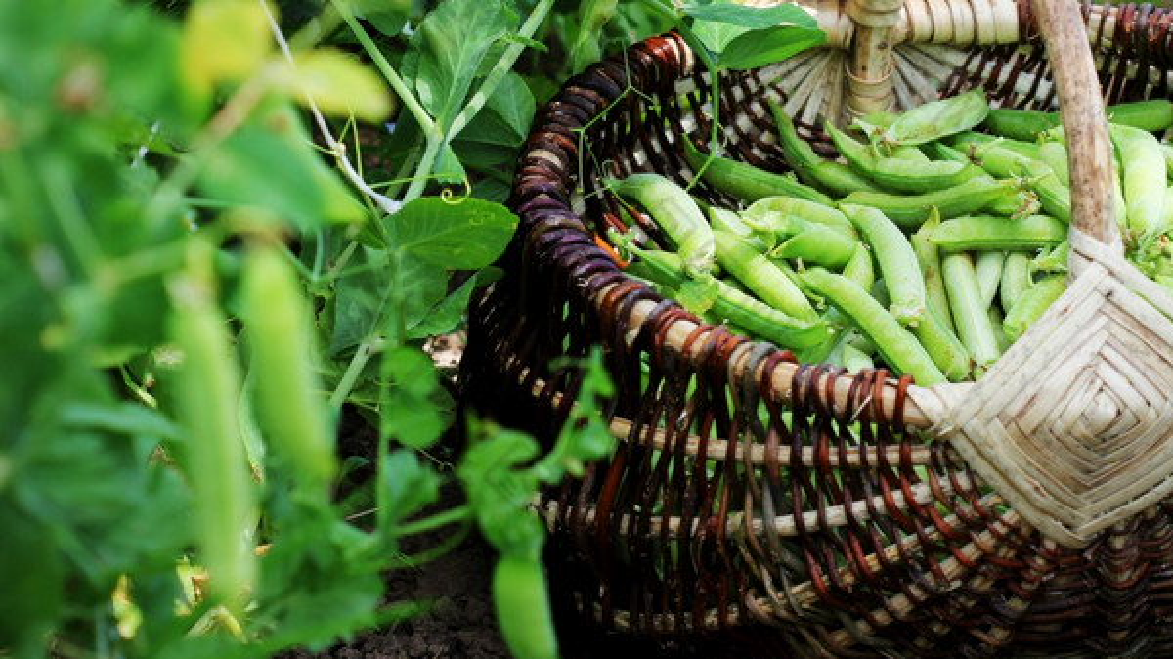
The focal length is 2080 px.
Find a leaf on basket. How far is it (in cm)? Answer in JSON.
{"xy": [450, 231], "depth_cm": 80.1}
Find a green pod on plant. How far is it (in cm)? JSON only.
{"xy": [210, 429], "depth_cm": 53.1}
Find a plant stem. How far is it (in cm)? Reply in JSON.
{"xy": [348, 18], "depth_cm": 85.5}
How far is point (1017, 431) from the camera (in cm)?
73.8
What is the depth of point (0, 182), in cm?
51.9
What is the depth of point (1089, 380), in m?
0.739
